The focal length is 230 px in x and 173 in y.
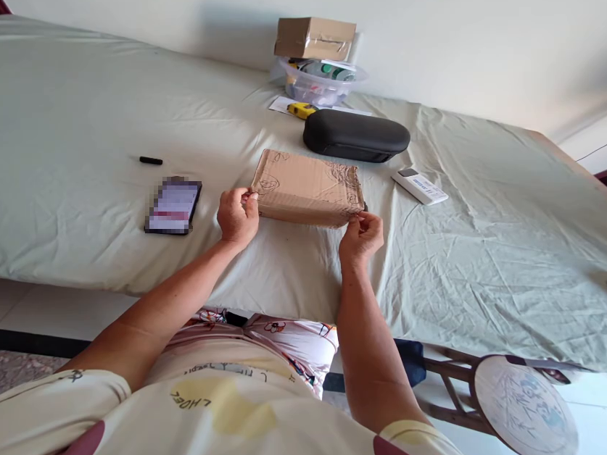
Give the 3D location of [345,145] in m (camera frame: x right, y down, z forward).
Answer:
(0.108, -0.288, 0.615)

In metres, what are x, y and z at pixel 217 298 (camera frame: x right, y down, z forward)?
(-0.142, 0.154, 0.364)

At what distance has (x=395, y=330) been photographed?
1.427 ft

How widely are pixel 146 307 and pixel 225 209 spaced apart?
0.213 m

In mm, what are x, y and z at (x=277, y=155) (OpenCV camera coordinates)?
(-53, -187, 438)

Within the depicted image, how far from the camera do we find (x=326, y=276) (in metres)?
0.446

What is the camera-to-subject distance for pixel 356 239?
16.27 inches

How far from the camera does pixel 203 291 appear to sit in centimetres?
33.1

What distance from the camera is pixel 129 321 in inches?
10.41

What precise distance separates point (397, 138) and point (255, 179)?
47.0 cm

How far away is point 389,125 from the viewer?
63.9 centimetres

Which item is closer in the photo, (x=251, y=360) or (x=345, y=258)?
(x=251, y=360)

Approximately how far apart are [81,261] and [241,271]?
262 millimetres

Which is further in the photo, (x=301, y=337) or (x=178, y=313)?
(x=301, y=337)

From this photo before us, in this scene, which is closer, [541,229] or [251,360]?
[251,360]

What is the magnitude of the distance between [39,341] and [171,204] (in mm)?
750

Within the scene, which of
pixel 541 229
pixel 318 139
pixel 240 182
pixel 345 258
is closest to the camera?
pixel 345 258

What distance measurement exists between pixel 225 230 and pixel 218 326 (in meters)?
0.250

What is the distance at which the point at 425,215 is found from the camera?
626mm

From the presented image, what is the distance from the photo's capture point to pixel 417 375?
0.828 m

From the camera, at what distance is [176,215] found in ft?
1.353

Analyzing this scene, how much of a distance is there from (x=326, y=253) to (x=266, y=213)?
0.159m

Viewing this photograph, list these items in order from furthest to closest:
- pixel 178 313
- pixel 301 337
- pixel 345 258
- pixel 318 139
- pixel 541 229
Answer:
pixel 541 229 > pixel 318 139 > pixel 301 337 > pixel 345 258 > pixel 178 313
